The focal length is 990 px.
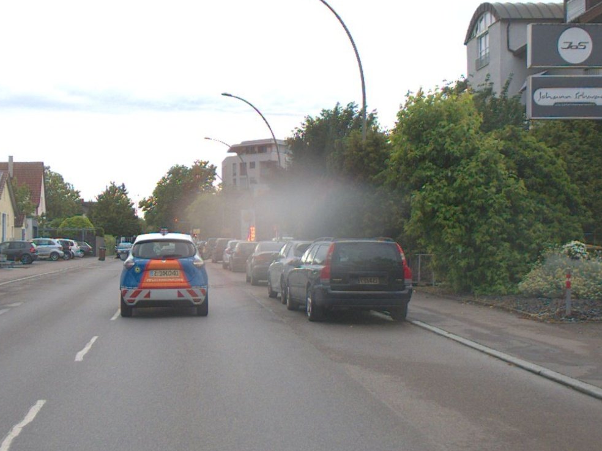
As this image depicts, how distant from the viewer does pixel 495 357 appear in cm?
1283

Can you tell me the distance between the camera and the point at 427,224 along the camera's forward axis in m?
23.5

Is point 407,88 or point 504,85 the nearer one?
point 407,88

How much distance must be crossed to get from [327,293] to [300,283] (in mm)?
2366

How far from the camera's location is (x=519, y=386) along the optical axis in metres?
10.4

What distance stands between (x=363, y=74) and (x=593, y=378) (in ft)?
79.0

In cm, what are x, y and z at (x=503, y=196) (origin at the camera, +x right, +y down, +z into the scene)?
(457, -62, 2301)

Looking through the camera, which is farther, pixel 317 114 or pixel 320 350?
pixel 317 114

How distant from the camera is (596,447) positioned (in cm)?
751

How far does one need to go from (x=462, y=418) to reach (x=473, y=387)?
69.8 inches

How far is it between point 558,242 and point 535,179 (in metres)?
1.83

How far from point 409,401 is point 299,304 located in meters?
11.9

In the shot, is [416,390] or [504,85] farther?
[504,85]

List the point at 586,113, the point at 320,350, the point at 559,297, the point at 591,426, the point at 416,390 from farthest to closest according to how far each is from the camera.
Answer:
1. the point at 559,297
2. the point at 586,113
3. the point at 320,350
4. the point at 416,390
5. the point at 591,426

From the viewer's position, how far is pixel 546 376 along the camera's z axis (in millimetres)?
11290

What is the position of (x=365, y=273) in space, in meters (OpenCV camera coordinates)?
(1.13, 0.81, 17.68)

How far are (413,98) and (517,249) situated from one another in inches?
171

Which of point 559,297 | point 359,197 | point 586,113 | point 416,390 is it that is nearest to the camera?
point 416,390

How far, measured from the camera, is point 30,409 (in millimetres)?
8472

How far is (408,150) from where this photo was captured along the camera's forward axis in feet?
79.8

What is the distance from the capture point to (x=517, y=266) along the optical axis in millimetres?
22698

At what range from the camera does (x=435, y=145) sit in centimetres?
2374

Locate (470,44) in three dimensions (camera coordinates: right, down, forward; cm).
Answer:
(880, -908, 5301)
